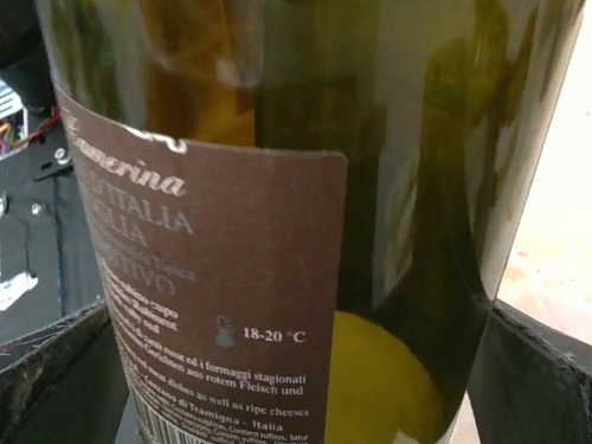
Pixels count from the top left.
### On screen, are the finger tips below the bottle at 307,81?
yes

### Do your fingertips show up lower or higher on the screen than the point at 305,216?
lower

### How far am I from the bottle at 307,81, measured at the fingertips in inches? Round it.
4

